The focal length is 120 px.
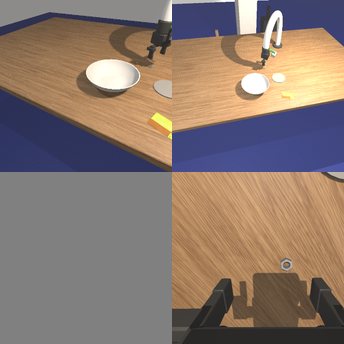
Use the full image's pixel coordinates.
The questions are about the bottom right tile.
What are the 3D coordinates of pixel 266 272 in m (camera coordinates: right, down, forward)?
(0.012, 0.019, 0.148)

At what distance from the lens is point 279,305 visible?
0.163 m

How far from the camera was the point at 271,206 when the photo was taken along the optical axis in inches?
4.81

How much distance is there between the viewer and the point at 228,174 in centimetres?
11.9

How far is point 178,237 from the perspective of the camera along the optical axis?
0.485ft

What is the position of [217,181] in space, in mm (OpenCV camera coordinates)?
(-39, -76, 122)

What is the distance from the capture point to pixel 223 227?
13.7cm

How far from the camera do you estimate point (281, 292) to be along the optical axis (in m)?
0.155

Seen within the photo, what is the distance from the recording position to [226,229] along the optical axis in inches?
5.40

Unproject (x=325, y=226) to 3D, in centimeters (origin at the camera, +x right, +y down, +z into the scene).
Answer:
(7.4, -3.4, 12.1)

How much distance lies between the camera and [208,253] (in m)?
0.150

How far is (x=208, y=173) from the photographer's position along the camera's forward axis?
0.121 meters
